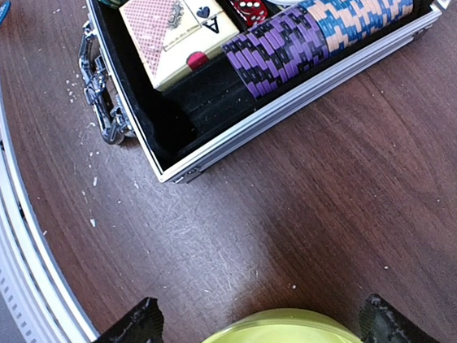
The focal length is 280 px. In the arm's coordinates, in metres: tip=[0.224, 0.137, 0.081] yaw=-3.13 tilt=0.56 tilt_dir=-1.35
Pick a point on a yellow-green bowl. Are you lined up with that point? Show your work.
Yellow-green bowl: at (277, 335)
Spot straight below the gripper: (277, 268)
Error right in the picture ~ 0.000 m
Error up in the picture ~ -0.048 m
Picture right, in the arm's axes = (cos(yaw), sin(yaw)) = (cos(-3.13), sin(-3.13)) = (-1.000, -0.012)
Picture up, in the arm's axes = (-sin(yaw), cos(yaw)) = (0.012, -1.000)
Move = error right * picture right + error up * picture up = 0.000 * (-1.000, -0.012) + (-0.048) * (0.012, -1.000) = (-0.001, 0.048) m
Target = tip + move = (0.224, 0.137) + (-0.001, 0.048) = (0.223, 0.185) m
Length of the move = sqrt((-0.001)**2 + 0.048**2) = 0.048 m
Lined up (within 0.02 m)? 0.048 >= 0.02, so no
